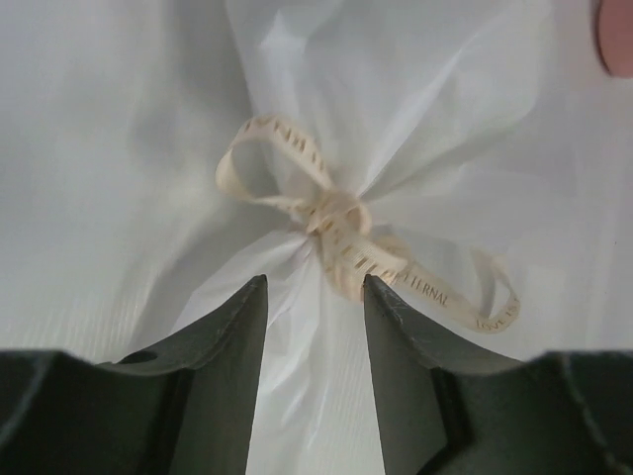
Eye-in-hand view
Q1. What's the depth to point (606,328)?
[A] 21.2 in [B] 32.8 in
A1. A

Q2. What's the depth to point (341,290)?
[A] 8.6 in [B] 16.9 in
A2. A

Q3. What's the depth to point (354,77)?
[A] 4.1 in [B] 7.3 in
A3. B

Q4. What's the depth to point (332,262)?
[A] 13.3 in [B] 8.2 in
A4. B

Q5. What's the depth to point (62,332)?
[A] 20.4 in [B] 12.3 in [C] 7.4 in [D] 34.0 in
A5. C

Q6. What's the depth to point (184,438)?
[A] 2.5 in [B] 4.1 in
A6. A

